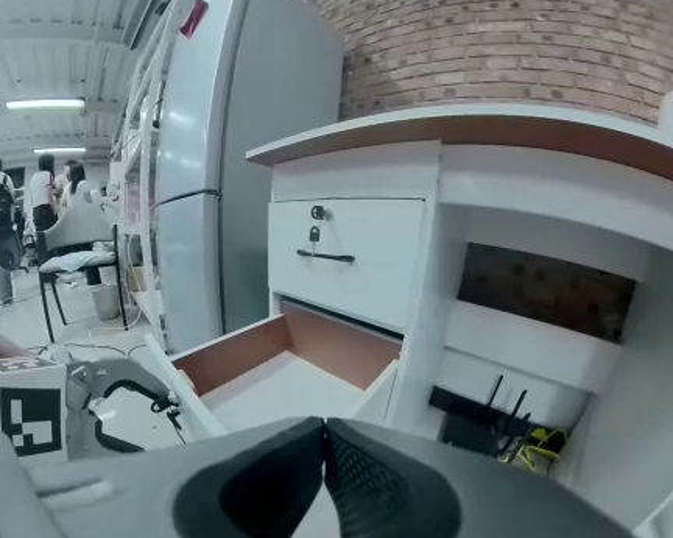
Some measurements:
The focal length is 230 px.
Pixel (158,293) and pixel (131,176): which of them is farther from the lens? Pixel (131,176) is further away.
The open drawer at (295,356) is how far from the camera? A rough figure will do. Close to 50cm.
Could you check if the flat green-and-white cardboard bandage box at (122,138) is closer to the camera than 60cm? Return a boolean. This image doesn't seem to have a flat green-and-white cardboard bandage box in it.
